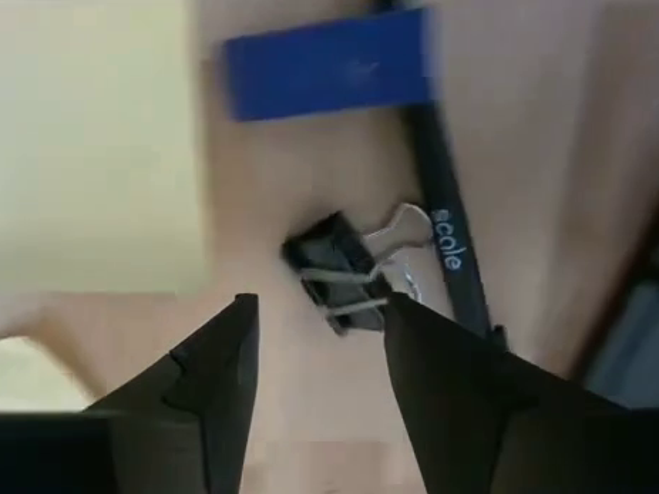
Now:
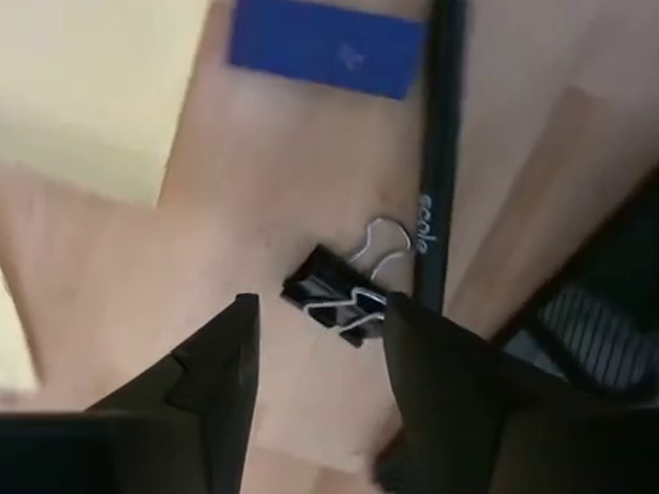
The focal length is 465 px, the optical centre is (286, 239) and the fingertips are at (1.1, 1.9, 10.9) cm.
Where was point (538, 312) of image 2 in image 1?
[651, 256]
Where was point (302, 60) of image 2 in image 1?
[310, 91]
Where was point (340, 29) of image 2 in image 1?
[341, 43]
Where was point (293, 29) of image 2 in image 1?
[291, 62]
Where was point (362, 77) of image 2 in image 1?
[377, 87]
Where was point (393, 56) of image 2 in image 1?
[401, 53]
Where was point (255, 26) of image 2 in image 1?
[252, 72]
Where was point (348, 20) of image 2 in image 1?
[346, 32]
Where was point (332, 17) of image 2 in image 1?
[328, 35]
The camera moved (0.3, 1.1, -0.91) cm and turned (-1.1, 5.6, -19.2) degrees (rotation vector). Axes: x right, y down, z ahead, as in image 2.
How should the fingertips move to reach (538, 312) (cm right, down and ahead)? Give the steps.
Match in image 1: (651, 256)
Lens distortion: small
With the camera's turn undone = (651, 256) rotated by (1.1, -5.6, 19.2) degrees = (560, 350)
Disparity in y = 350 - 312 = 38 px
Pixels from centre = 350 - 239 = 111 px
Depth = (focal length * move down - pixels from centre * move ahead) / disparity = (465 * 1.1 - 111 * (-0.91)) / 38 = (511.5 - (-101.01)) / 38 = 612.51 / 38 = 16.1 cm
Right of the camera = (x - centre x) * depth / focal length = (538 - 286) * 16.1 / 465 = 8.7 cm
Down from the camera = (y - centre y) * depth / focal length = (312 - 239) * 16.1 / 465 = 2.5 cm
From the fingertips = (right, down, depth) - fingertips = (8.7, 2.5, 16.1) - (1.1, 1.9, 10.9) = (7.6, 0.6, 5.2) cm
Would closing now pinch that exact spot? no
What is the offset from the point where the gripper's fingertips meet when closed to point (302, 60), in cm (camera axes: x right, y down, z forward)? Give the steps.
Match in image 1: (310, 91)
Lens distortion: small
With the camera's turn undone = (310, 91) rotated by (1.1, -5.6, 19.2) degrees = (314, 91)
Disparity in y = 91 - 60 = 31 px
Pixels from centre = 91 - 239 = -148 px
Depth = (focal length * move down - pixels from centre * move ahead) / disparity = (465 * 1.1 - (-148) * (-0.91)) / 31 = (511.5 - 134.68) / 31 = 376.82 / 31 = 12.2 cm
Right of the camera = (x - centre x) * depth / focal length = (302 - 286) * 12.2 / 465 = 0.4 cm
Down from the camera = (y - centre y) * depth / focal length = (60 - 239) * 12.2 / 465 = -4.7 cm
From the fingertips = (right, down, depth) - fingertips = (0.4, -4.7, 12.2) - (1.1, 1.9, 10.9) = (-0.7, -6.6, 1.3) cm
Would closing now pinch that exact spot? no
